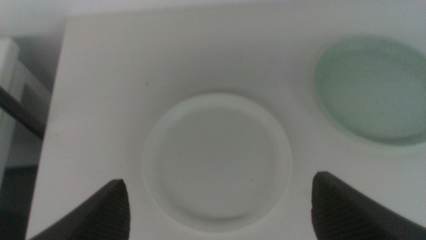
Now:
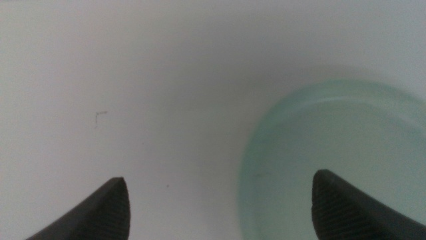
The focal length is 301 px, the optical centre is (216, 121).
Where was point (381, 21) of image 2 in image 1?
[389, 13]
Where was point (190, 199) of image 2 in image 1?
[295, 88]
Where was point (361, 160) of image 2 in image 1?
[379, 74]
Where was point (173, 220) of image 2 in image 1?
[288, 95]
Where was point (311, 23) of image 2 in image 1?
[350, 15]
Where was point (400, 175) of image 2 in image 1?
[400, 80]
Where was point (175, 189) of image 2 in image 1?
[287, 84]
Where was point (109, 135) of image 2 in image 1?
[254, 63]
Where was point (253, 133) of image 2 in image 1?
[323, 62]
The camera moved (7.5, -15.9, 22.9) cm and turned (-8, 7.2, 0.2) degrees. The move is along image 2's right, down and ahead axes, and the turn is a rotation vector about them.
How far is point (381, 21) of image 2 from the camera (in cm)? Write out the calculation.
Same point in image 1: (389, 13)
Lens distortion: small
With the camera's turn undone = (389, 13) rotated by (8, -7.2, -0.2) degrees = (350, -29)
Disparity in y = -29 - 21 = -50 px
Pixels from centre = -29 - 121 = -150 px
Depth = (focal length × move down - pixels from centre × move ahead) / disparity = (301 × (-15.9) - (-150) × 22.9) / (-50) = (-4785.9 - (-3435)) / (-50) = -1350.9 / (-50) = 27.0 cm
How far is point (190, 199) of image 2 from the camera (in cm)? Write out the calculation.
Same point in image 1: (295, 88)
Lens distortion: small
With the camera's turn undone = (295, 88) rotated by (8, -7.2, -0.2) degrees = (257, 46)
Disparity in y = 46 - 199 = -153 px
Pixels from centre = 46 - 121 = -75 px
Depth = (focal length × move down - pixels from centre × move ahead) / disparity = (301 × (-15.9) - (-75) × 22.9) / (-153) = (-4785.9 - (-1717.5)) / (-153) = -3068.4 / (-153) = 20.1 cm
